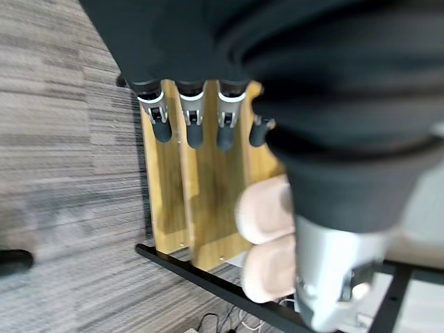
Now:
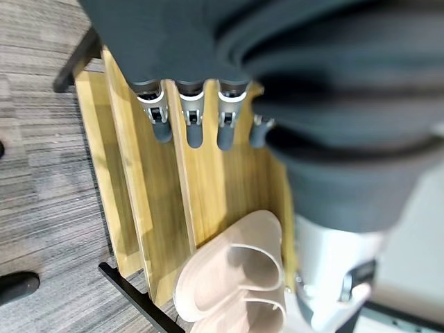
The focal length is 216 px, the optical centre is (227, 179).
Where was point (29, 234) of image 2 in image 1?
[82, 203]
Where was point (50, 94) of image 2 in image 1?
[113, 87]
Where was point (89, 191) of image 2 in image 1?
[135, 173]
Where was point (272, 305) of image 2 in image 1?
hidden
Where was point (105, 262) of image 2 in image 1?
[141, 243]
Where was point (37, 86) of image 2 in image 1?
[104, 79]
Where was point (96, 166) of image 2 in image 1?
[147, 148]
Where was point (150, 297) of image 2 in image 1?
[193, 263]
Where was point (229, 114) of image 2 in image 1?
on the gripper
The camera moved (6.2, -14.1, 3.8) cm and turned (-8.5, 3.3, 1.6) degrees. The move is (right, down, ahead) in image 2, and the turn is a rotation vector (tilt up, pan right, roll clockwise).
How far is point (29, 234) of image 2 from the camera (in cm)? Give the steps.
In image 1: (82, 203)
Lens distortion: small
With the camera's turn undone = (82, 203) rotated by (8.5, -3.3, -1.6) degrees = (65, 176)
Shift in y = 176 - 234 = -58 px
Pixels from centre = 176 - 179 = -3 px
Depth = (focal length × move down - pixels from centre × move ahead) / shift = (216 × (-14.1) - (-3) × 3.8) / (-58) = (-3045.6 - (-11.4)) / (-58) = -3034.2 / (-58) = 52.3 cm
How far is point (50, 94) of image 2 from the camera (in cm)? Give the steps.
In image 1: (113, 87)
Lens distortion: small
With the camera's turn undone = (113, 87) rotated by (8.5, -3.3, -1.6) degrees = (83, 46)
Shift in y = 46 - 94 = -48 px
Pixels from centre = 46 - 179 = -133 px
Depth = (focal length × move down - pixels from centre × move ahead) / shift = (216 × (-14.1) - (-133) × 3.8) / (-48) = (-3045.6 - (-505.4)) / (-48) = -2540.2 / (-48) = 52.9 cm
